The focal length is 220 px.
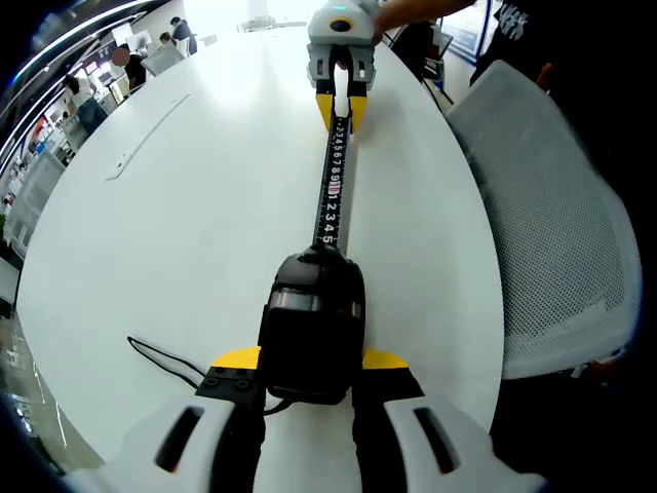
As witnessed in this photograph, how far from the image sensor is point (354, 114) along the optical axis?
21.2 cm

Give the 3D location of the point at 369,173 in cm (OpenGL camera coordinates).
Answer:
(5.4, 8.4, -22.4)

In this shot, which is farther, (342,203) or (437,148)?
(437,148)

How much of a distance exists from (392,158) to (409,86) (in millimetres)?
313

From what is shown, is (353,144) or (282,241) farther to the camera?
(353,144)

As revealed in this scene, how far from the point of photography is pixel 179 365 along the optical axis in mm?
136

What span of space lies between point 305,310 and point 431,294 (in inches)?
5.23

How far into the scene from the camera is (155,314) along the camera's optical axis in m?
0.153

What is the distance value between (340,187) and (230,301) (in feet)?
0.471

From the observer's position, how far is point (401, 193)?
212 mm

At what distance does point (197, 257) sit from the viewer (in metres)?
0.179

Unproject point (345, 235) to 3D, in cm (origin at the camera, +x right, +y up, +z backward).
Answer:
(2.2, 1.2, -19.0)

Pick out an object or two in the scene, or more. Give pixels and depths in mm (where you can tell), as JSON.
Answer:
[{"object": "grey mesh chair", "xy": [545, 226]}, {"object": "dark numbered blade", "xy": [332, 185], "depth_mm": 202}, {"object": "black tape measure case", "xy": [312, 325], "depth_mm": 83}]

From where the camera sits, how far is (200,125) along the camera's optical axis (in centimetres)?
27.9

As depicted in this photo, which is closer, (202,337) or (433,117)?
(202,337)

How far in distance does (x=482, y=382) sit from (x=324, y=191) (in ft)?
0.798

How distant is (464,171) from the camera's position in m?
0.236

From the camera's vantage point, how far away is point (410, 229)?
19.4cm
